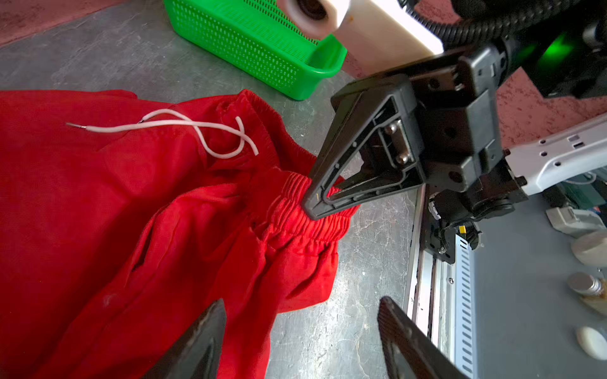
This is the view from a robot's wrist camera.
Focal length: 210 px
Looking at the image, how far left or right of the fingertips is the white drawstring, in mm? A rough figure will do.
About 152mm to the left.

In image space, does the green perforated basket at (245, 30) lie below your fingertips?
No.

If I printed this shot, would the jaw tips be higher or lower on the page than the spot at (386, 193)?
The jaw tips are lower in the shot.

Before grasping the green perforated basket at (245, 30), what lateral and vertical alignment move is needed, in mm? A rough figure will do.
The offset is 87mm to the left and 147mm up.

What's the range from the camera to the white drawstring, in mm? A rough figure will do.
The camera is 290mm from the white drawstring.

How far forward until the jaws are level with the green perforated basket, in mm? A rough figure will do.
That'd be 361mm.

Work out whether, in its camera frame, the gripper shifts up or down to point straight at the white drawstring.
Up.

